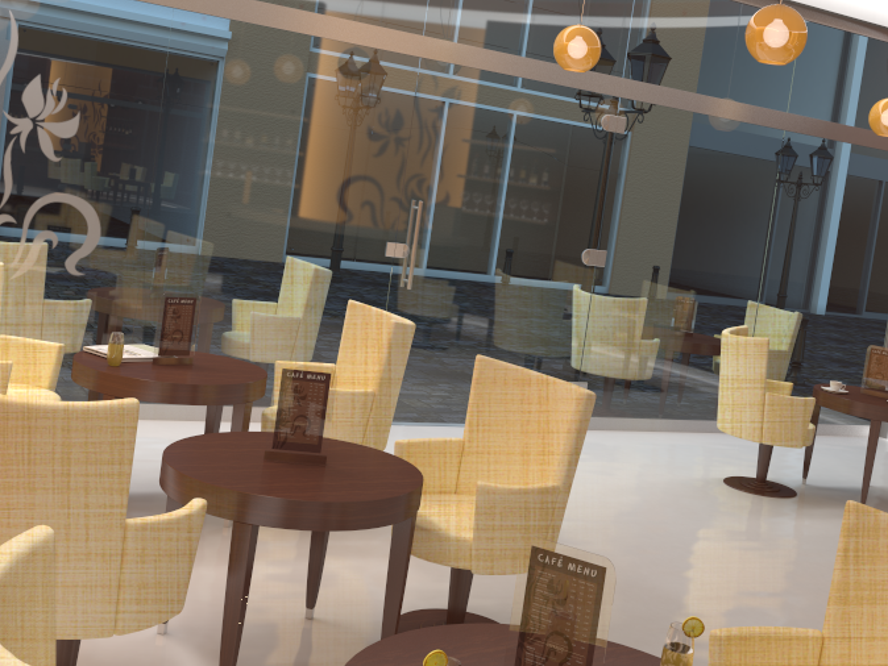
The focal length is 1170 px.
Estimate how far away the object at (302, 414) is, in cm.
395.8
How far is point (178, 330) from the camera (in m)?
5.404
